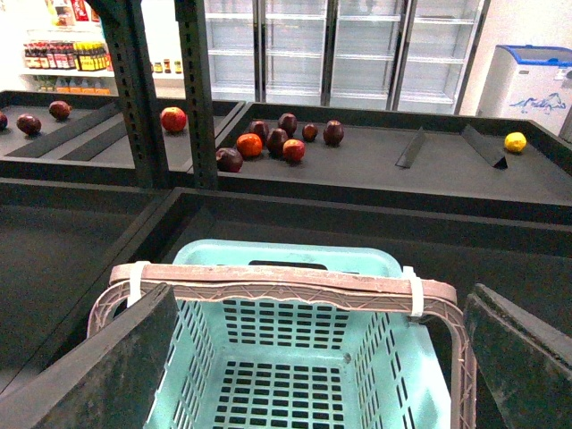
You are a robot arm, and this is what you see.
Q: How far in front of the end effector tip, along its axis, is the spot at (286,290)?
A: Approximately 12.6 centimeters.
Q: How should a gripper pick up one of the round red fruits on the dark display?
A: Close gently around its sides so it doesn't get bruised or roll away.
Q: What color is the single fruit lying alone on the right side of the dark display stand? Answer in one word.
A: Yellow
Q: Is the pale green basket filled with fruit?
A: No, it looks empty.
